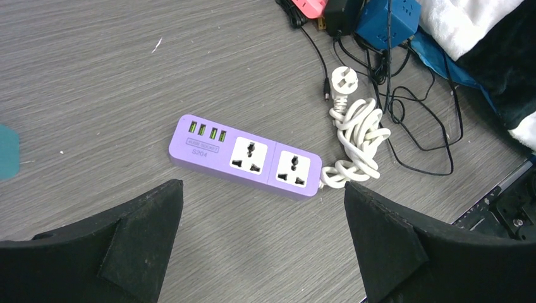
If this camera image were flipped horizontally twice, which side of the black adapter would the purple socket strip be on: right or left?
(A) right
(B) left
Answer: (B) left
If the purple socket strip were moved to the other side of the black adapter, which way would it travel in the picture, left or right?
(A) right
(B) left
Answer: (A) right
